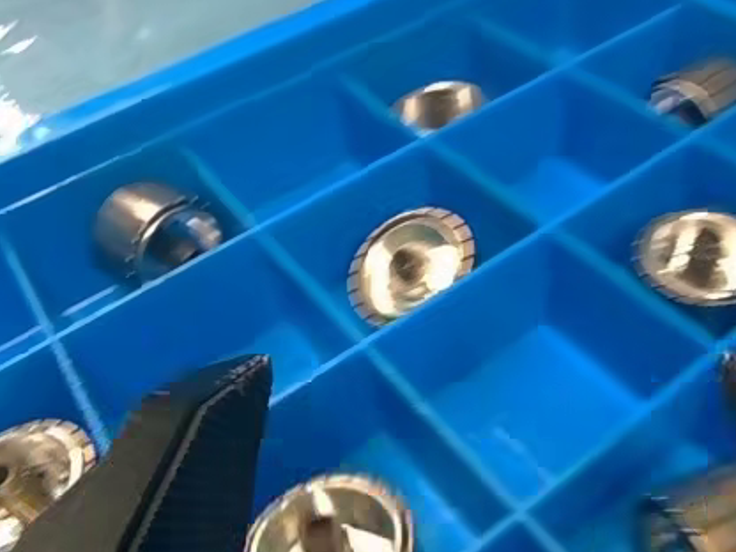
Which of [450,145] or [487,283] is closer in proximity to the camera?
[487,283]

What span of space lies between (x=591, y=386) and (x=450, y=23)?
0.137 metres

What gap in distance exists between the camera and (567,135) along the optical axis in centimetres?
22.5

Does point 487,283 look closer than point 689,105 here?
Yes

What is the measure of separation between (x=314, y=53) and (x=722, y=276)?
0.137 metres

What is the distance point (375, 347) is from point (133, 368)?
65 mm

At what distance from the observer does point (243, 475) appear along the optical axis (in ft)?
0.284

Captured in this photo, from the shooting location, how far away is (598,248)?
0.186m

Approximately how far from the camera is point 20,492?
0.158m

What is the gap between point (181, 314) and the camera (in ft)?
0.592

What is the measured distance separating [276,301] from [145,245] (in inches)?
1.52

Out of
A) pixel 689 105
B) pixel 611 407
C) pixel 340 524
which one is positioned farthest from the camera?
pixel 689 105

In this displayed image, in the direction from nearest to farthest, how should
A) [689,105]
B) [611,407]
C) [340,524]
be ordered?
[340,524] → [611,407] → [689,105]

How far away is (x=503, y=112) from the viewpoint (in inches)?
8.34

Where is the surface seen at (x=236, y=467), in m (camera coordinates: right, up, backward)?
(-0.016, -0.023, -0.084)

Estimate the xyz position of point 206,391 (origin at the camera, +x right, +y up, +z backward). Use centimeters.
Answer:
(-1.9, -1.3, -8.2)

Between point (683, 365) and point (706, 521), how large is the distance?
0.128ft

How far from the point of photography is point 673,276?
0.577ft

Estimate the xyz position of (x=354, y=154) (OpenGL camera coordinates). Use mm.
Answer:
(-5, 41, -242)

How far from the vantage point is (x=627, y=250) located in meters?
0.192

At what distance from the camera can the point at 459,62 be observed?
0.829ft

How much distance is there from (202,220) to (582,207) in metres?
0.104
